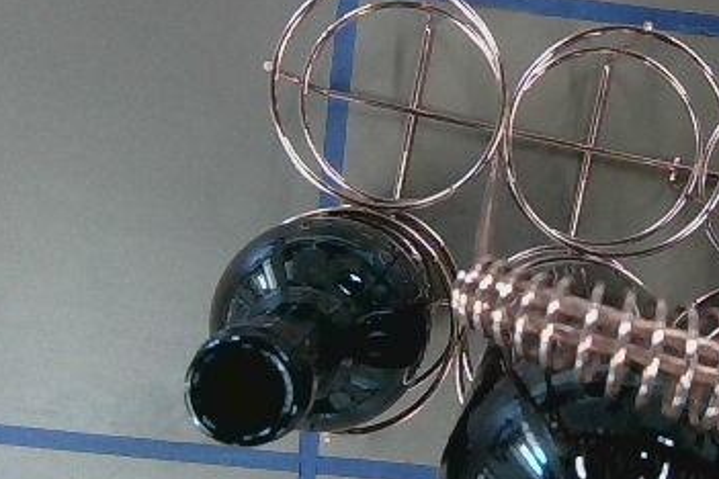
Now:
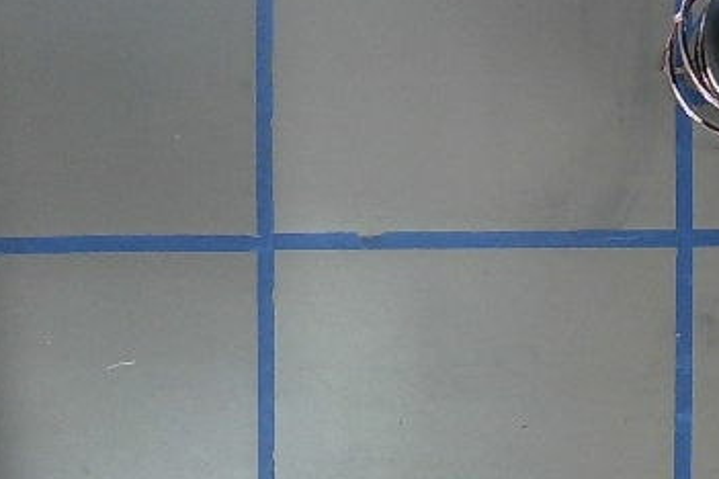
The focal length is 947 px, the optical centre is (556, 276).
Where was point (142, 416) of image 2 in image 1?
out of view
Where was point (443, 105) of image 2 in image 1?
[33, 282]
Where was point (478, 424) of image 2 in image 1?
out of view
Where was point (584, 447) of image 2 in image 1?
out of view
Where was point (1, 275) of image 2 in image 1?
out of view
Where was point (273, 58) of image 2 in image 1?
out of view
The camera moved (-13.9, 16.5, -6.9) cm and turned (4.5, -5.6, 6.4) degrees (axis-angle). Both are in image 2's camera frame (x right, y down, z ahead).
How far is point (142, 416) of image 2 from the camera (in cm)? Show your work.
In image 1: out of view, so can't triangulate
Estimated depth ≈ 56.1 cm
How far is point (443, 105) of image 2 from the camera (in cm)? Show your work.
In image 1: (33, 282)
Lens distortion: small
With the camera's turn undone = (33, 282) rotated by (-4.5, 5.6, -6.4) degrees = (153, 405)
Disparity in y = 405 − 105 = 300 px
Pixels from centre = 405 − 276 = 129 px
Depth = (focal length × move down − pixels from centre × move ahead) ÷ disparity = (947 × 16.5 − 129 × (-6.9)) ÷ 300 = (15625.5 − (-890.1)) ÷ 300 = 16515.6 ÷ 300 = 55.1 cm
